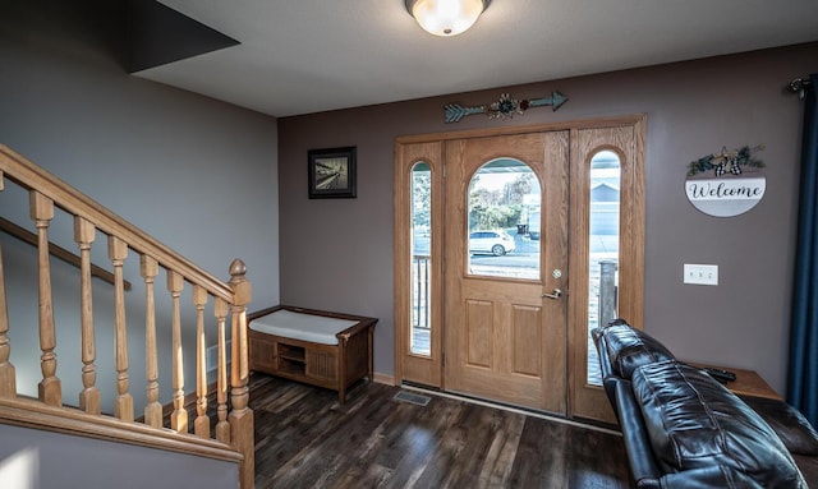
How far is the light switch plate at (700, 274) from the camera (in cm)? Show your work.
Edges: (683, 274), (718, 275)
True span: about 21.7 cm
Span in pixels = sqrt((718 - 683)^2 + (275 - 274)^2) = 35 px
Focal length: about 390 px
Distance from the camera = focal length * true span / span in pixels = 390 * 21.7 / 35 = 241.8 cm
